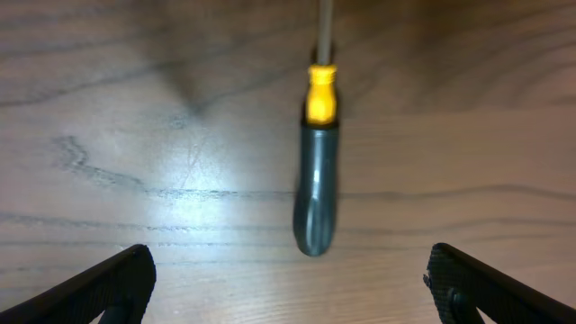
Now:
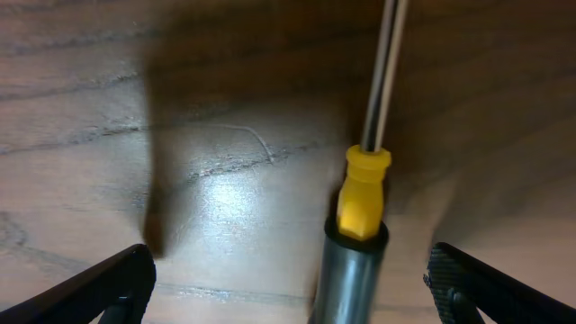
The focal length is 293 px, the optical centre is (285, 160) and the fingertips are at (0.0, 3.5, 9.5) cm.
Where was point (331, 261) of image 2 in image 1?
[305, 143]
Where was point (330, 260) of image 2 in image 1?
[304, 142]
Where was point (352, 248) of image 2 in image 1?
[317, 129]
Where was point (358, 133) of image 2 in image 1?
[315, 57]
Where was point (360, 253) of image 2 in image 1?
[323, 130]
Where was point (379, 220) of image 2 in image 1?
[334, 111]
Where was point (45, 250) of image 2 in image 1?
[99, 167]
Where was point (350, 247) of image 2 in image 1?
[316, 128]
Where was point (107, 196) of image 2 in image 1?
[149, 118]
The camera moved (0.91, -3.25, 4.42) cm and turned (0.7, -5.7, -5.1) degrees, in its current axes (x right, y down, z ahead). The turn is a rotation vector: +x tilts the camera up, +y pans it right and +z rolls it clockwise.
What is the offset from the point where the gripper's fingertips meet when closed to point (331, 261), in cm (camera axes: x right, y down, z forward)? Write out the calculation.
Match in image 1: (305, 143)
Lens distortion: small
Corrected for the turn = (305, 143) rotated by (-0.7, 5.7, 5.1) degrees = (336, 150)
Disparity in y = 150 − 261 = -111 px
Pixels from centre = 150 − 160 = -10 px
Depth = (focal length × move down − pixels from centre × move ahead) / disparity = (293 × (-3.25) − (-10) × 4.42) / (-111) = (-952.25 − (-44.2)) / (-111) = -908.05 / (-111) = 8.2 cm
Right of the camera = (x − centre x) × depth / focal length = (331 − 285) × 8.2 / 293 = 1.3 cm
Down from the camera = (y − centre y) × depth / focal length = (261 − 160) × 8.2 / 293 = 2.8 cm
Offset = (right, down, depth) − fingertips = (1.3, 2.8, 8.2) − (0.0, 3.5, 9.5) = (1.3, -0.7, -1.3) cm
If I closed now, would that point be between the fingertips? maybe
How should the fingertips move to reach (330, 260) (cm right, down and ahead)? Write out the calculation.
Match in image 1: (304, 142)
Lens distortion: small
Corrected for the turn = (304, 142) rotated by (-0.7, 5.7, 5.1) degrees = (335, 148)
Disparity in y = 148 − 260 = -112 px
Pixels from centre = 148 − 160 = -12 px
Depth = (focal length × move down − pixels from centre × move ahead) / disparity = (293 × (-3.25) − (-12) × 4.42) / (-112) = (-952.25 − (-53.04)) / (-112) = -899.21 / (-112) = 8.0 cm
Right of the camera = (x − centre x) × depth / focal length = (330 − 285) × 8.0 / 293 = 1.2 cm
Down from the camera = (y − centre y) × depth / focal length = (260 − 160) × 8.0 / 293 = 2.7 cm
Offset = (right, down, depth) − fingertips = (1.2, 2.7, 8.0) − (0.0, 3.5, 9.5) = (1.2, -0.8, -1.5) cm
If I closed now, would that point be between the fingertips? maybe
